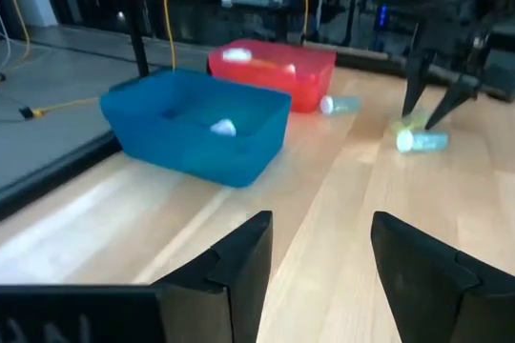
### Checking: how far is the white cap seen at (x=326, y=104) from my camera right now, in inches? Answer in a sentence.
The white cap seen at (x=326, y=104) lies at roughly 18.9 in from the camera.

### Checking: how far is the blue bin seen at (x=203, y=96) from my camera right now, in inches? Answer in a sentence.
The blue bin seen at (x=203, y=96) lies at roughly 16.5 in from the camera.

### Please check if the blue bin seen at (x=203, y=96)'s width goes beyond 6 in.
Yes

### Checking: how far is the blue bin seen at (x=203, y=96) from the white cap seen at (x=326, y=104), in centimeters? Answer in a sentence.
The blue bin seen at (x=203, y=96) and the white cap seen at (x=326, y=104) sit about 18.4 cm from each other.

